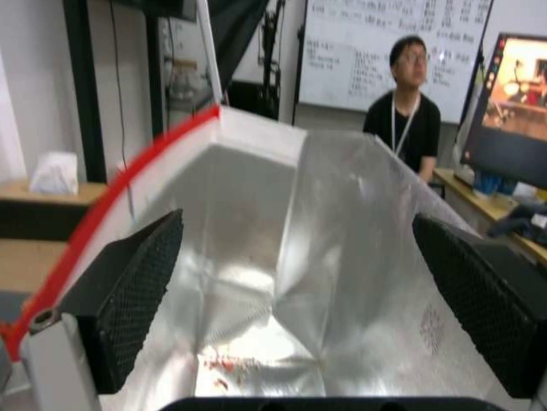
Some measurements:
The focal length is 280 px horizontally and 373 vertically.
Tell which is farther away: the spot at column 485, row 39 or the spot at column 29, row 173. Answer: The spot at column 485, row 39 sits farther back.
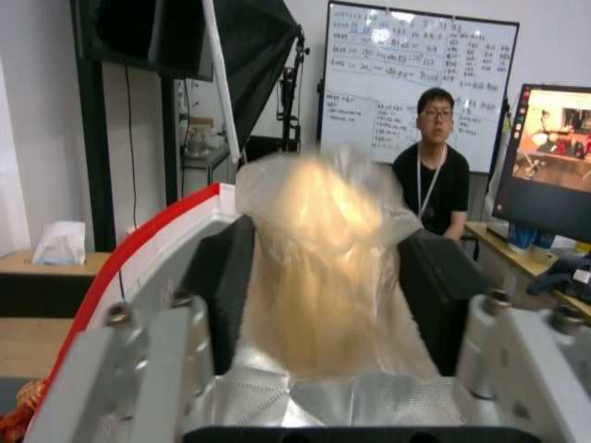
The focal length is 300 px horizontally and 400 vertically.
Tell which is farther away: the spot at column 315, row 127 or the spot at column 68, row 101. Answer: The spot at column 315, row 127 sits farther back.
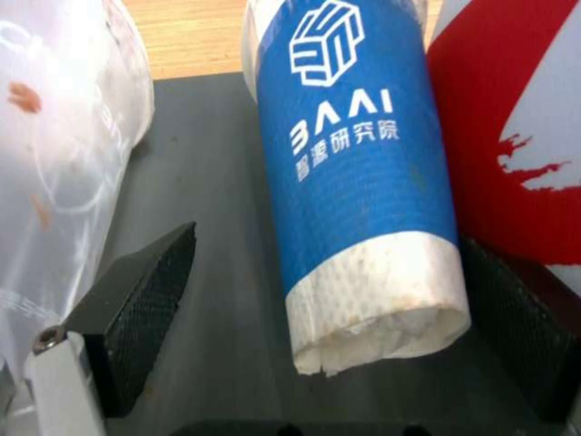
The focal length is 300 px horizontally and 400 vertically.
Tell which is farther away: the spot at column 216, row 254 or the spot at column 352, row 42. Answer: The spot at column 216, row 254 sits farther back.
